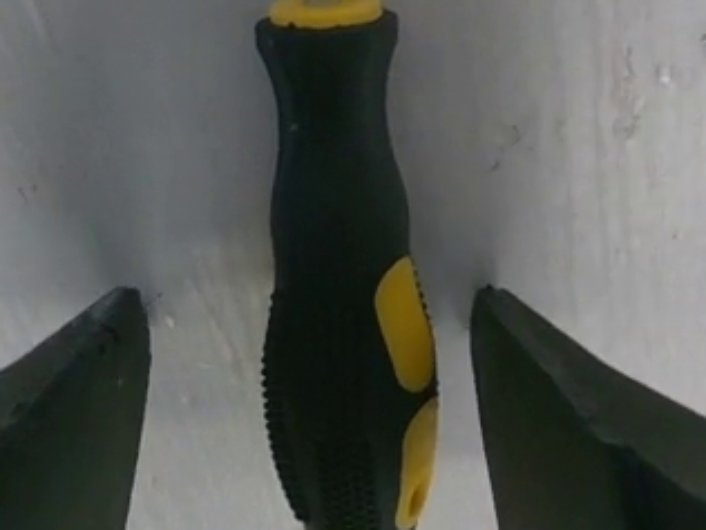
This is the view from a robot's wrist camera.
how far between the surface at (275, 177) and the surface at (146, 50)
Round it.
1 inch.
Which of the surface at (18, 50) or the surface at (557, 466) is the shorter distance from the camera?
The surface at (557, 466).
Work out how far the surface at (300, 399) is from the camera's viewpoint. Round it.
5 inches.
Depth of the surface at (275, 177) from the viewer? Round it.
5 inches.
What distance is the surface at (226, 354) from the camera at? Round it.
6 inches.
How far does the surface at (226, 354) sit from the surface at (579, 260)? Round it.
2 inches.
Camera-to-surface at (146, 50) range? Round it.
5 inches.
